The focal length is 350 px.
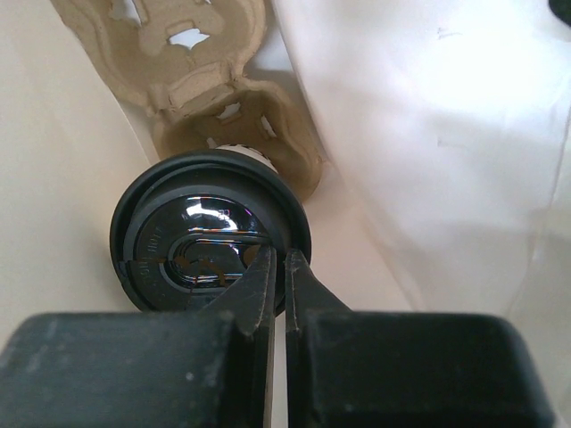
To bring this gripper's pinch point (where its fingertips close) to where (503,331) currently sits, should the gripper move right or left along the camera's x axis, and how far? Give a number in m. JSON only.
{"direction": "right", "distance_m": 0.024}

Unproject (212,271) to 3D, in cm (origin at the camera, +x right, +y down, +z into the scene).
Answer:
(-3.2, 2.5, 14.9)

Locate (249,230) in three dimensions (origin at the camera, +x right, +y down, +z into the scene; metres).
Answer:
(-0.015, 0.007, 0.142)

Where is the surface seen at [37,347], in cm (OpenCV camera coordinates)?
(-2.3, 1.3, 3.2)

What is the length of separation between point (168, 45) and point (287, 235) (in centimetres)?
18.0

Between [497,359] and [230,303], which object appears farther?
[230,303]

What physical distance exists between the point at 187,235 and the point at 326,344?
11.9cm

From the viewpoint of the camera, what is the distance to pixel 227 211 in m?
0.14

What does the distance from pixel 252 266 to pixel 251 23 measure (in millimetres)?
189

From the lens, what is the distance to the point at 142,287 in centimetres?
15.2

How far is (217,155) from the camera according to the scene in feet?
0.47

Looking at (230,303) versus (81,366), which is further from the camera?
(230,303)

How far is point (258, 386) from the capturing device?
0.201 ft

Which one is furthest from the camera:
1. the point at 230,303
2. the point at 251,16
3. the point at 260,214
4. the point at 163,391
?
the point at 251,16

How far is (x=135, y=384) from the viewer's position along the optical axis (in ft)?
0.10

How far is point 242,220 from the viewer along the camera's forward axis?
0.461 ft

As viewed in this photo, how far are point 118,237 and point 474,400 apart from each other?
5.98 inches

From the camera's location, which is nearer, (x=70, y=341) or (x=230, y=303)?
(x=70, y=341)

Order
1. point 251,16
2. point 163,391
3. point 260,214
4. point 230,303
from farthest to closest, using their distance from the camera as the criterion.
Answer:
1. point 251,16
2. point 260,214
3. point 230,303
4. point 163,391

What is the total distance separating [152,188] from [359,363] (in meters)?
0.13

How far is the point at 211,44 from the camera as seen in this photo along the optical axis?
9.49 inches

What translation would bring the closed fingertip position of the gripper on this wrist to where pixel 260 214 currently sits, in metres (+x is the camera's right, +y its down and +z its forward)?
(-0.007, -0.018, -0.013)

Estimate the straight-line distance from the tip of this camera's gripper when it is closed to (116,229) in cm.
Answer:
7.2

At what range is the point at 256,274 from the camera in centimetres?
10.7

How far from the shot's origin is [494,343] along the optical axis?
33mm

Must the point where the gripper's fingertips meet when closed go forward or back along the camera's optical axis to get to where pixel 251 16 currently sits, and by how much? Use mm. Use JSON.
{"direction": "forward", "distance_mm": 85}

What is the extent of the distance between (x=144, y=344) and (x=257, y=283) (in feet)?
0.22
